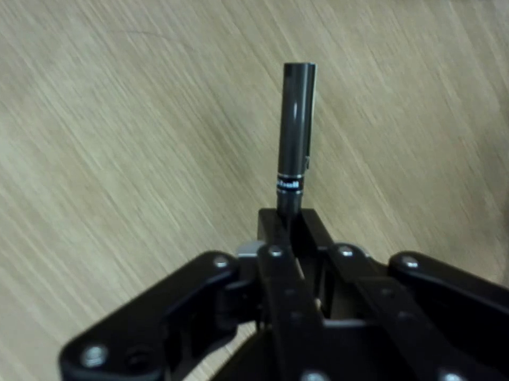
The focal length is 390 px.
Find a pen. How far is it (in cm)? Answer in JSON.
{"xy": [296, 121], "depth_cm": 14.6}
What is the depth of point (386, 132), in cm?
16.5
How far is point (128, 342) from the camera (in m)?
0.087
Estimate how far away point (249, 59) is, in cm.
16.0
